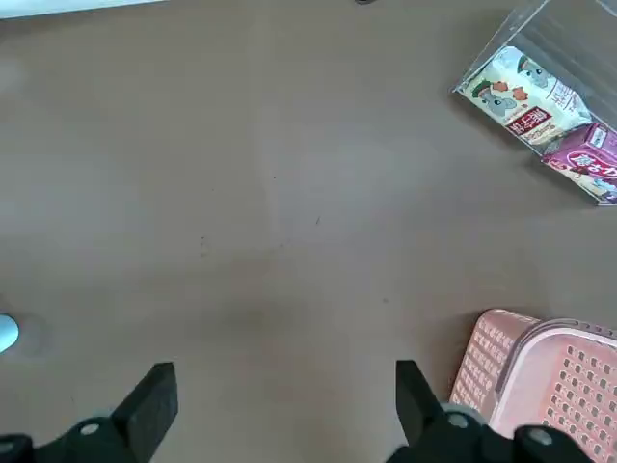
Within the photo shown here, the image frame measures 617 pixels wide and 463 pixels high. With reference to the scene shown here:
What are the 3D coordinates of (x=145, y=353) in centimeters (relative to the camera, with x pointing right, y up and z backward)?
(-28.3, -20.7, -63.9)

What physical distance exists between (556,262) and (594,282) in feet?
0.241

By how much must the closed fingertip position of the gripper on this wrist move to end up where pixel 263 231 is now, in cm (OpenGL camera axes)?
(-6.8, 5.7, -46.9)

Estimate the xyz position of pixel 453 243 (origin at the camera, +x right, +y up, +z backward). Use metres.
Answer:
(0.242, -0.017, -0.626)

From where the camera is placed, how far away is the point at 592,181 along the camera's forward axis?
568mm

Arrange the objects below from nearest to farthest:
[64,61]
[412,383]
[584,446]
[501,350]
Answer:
[412,383] < [501,350] < [584,446] < [64,61]

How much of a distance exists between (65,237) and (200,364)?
12.32 inches

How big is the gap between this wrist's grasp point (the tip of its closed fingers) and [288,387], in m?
0.532

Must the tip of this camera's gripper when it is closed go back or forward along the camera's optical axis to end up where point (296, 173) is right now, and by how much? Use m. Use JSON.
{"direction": "forward", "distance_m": 0.463}

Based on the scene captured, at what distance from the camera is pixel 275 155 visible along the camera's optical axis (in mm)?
617

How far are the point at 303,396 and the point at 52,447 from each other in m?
0.594

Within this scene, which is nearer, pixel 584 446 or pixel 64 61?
pixel 584 446

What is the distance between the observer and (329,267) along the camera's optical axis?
0.629 m

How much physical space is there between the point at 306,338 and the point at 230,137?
360mm

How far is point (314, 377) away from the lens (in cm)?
64.2

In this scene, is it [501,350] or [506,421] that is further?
[506,421]

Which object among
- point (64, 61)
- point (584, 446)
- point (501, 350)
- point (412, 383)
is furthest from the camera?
point (64, 61)

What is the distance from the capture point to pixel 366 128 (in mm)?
614

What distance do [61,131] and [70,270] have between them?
23.3 centimetres

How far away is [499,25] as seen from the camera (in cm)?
60.3

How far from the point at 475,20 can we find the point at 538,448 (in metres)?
0.687

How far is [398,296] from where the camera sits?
0.632 meters

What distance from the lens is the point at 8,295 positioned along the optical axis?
63.1 cm

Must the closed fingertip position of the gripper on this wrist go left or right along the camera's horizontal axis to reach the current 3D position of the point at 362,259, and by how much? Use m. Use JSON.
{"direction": "right", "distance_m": 0.098}

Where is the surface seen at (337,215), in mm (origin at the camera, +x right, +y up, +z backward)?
(47, 29, -623)

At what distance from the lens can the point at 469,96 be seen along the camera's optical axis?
0.583m

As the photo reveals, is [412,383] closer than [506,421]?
Yes
